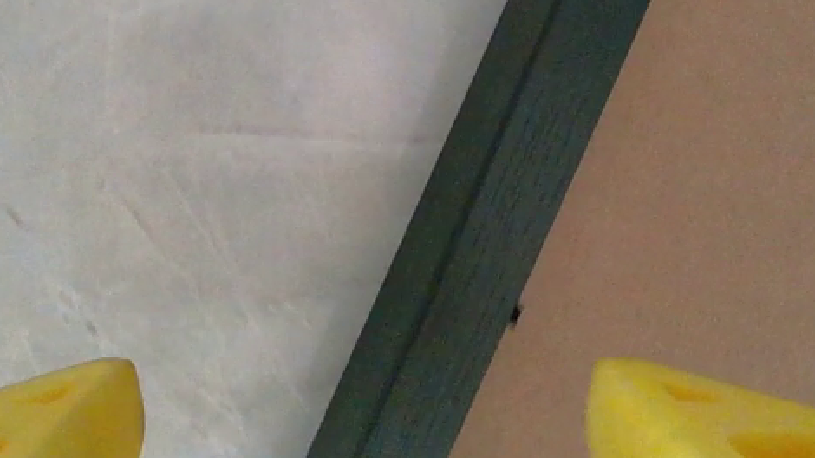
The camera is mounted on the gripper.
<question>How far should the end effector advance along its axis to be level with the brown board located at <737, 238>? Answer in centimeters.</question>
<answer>7.3 centimeters</answer>
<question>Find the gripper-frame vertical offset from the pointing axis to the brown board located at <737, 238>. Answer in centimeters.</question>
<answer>Down 2.5 centimeters</answer>
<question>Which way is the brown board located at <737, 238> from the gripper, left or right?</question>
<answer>Right</answer>
